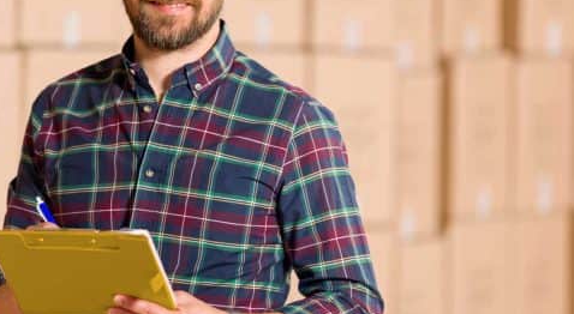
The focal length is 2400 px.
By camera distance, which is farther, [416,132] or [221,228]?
[416,132]

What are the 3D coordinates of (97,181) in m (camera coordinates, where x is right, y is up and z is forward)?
(-0.23, -0.03, 2.90)

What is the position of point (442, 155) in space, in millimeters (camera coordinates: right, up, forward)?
(419, 5, 6478)

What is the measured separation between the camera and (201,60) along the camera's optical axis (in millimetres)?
2913

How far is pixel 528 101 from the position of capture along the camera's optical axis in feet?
21.7

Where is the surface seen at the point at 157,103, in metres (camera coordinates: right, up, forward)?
(-0.16, 0.06, 2.91)

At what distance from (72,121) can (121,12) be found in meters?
2.20

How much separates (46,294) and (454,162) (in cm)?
373

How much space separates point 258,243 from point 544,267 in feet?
12.9

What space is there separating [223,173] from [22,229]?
0.89ft

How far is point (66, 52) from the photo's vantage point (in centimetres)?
497

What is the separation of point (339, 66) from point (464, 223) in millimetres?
928

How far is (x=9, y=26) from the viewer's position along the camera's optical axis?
4.87 metres

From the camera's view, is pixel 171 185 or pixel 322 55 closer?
pixel 171 185

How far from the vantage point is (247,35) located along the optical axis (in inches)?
214

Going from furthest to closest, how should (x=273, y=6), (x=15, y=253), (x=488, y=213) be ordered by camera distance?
(x=488, y=213)
(x=273, y=6)
(x=15, y=253)

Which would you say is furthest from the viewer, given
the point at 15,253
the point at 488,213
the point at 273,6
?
the point at 488,213

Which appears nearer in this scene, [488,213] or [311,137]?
[311,137]

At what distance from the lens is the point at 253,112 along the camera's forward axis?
2.88 m

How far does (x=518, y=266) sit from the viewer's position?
6614 mm

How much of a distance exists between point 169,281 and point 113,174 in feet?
0.53

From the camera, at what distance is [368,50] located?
5777 mm

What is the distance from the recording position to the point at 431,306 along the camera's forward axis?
633 centimetres
